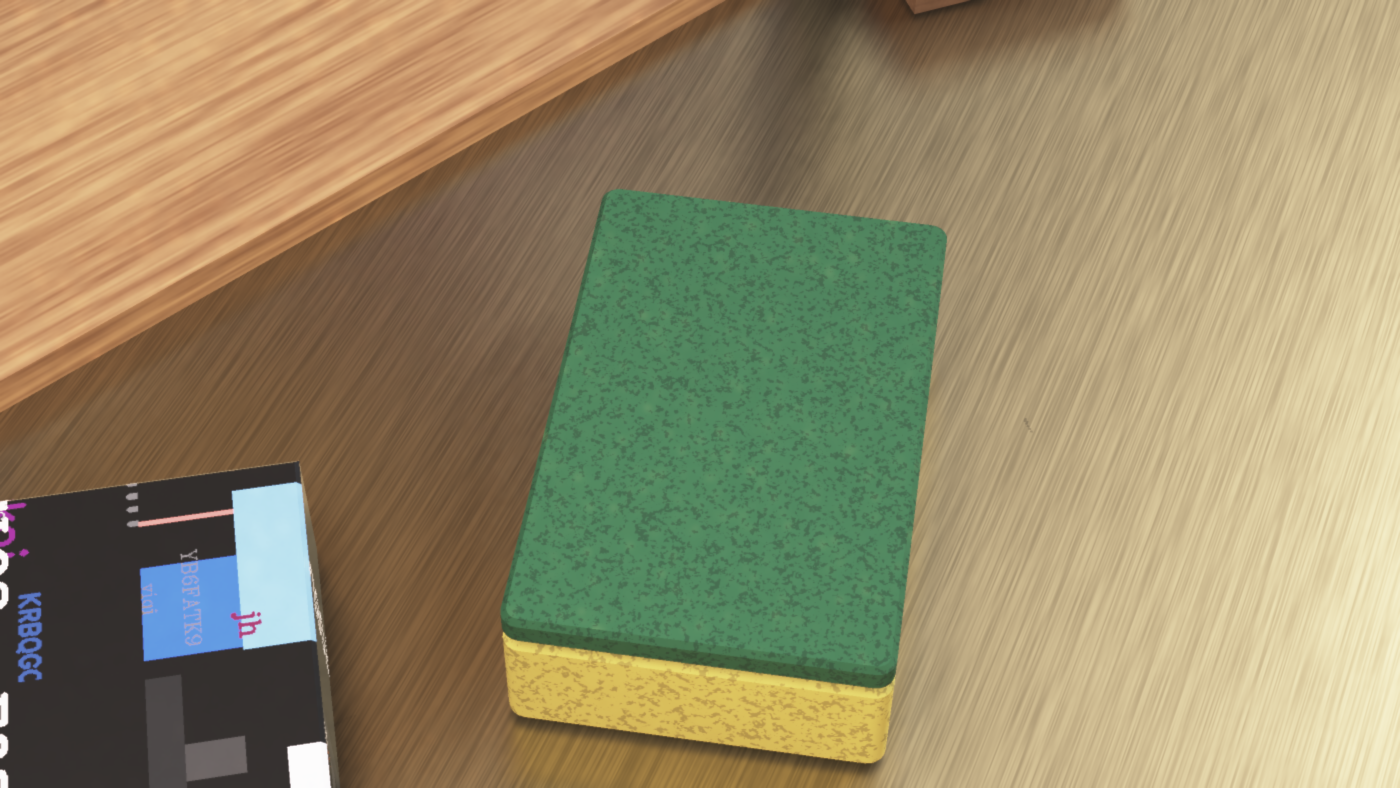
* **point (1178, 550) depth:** 43 centimeters
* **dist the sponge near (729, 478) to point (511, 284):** 9 centimeters
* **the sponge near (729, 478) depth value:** 40 centimeters
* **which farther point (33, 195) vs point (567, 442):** point (33, 195)
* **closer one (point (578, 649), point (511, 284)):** point (578, 649)
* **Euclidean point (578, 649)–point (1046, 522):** 10 centimeters
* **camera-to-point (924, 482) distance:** 44 centimeters
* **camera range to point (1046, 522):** 44 centimeters
